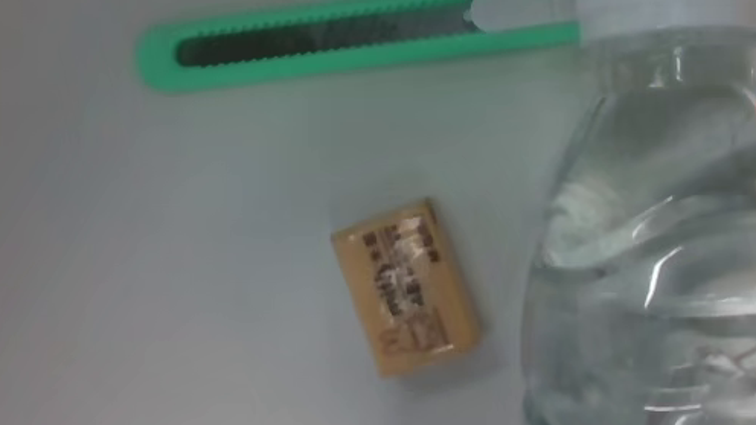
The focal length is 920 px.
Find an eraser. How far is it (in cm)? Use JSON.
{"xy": [409, 285], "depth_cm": 18.8}
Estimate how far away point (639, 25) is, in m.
0.160
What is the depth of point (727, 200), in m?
0.165
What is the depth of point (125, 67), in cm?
20.9
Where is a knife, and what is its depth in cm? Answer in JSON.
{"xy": [355, 34], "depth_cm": 19.9}
